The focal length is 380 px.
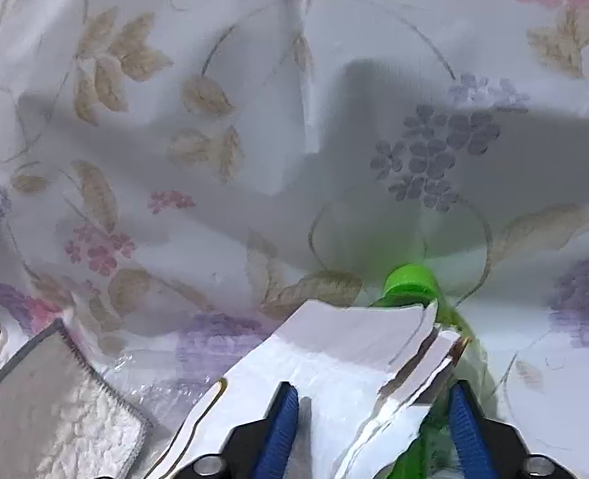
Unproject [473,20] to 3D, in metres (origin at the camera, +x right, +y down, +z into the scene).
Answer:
(0.063, -0.088, 0.118)

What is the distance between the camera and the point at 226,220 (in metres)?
0.199

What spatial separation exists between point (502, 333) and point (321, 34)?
0.602 ft

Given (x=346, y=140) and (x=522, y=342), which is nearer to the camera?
(x=346, y=140)

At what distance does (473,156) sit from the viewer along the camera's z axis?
144 millimetres

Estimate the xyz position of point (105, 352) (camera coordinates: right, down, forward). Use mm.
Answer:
(-161, 85, 278)

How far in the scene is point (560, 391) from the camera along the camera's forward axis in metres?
0.149

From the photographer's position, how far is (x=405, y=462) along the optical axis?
9.5cm

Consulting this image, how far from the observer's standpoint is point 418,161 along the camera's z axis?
0.154 metres

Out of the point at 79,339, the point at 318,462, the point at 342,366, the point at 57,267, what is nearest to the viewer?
the point at 318,462

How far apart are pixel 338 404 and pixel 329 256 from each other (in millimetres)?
104

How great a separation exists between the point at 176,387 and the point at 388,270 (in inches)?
6.30

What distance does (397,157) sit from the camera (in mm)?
156

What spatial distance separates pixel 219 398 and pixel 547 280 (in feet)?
0.586

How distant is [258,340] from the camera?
9.51 inches

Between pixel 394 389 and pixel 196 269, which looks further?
pixel 196 269

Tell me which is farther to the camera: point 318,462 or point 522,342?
point 522,342

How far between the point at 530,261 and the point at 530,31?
0.114 m

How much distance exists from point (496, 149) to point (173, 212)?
0.530 feet

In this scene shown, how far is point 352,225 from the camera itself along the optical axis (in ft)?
0.610

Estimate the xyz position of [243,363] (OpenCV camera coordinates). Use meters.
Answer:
(-0.027, 0.061, 0.186)

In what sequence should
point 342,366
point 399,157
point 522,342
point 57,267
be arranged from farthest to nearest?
point 57,267 > point 522,342 > point 399,157 > point 342,366

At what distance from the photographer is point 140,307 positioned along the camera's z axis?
24.6 centimetres
